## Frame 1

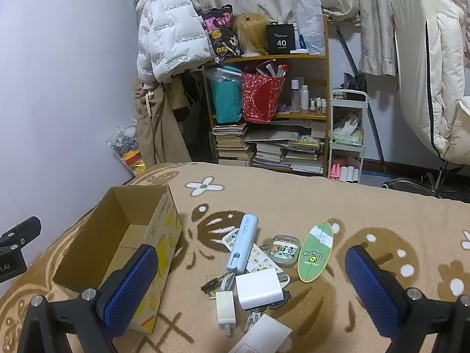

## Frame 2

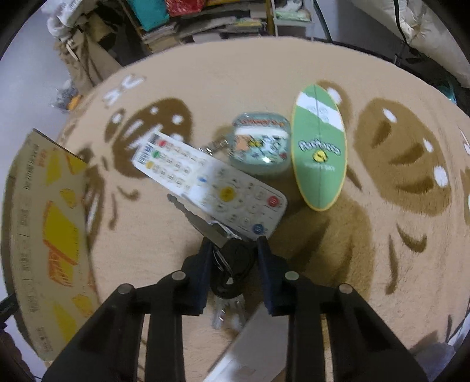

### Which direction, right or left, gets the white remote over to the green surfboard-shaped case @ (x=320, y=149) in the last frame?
right

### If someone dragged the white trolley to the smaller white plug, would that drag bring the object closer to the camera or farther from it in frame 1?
closer

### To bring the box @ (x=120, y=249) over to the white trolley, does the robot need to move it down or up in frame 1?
up

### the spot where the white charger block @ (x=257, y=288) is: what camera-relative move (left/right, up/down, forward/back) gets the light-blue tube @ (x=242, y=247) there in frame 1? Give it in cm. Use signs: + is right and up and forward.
[2.5, -4.4, -6.4]

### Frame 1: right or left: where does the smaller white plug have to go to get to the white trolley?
right

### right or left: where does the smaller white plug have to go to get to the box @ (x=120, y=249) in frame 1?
left

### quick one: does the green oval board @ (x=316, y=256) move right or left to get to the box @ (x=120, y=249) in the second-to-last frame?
left

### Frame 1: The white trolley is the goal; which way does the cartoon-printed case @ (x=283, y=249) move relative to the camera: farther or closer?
farther

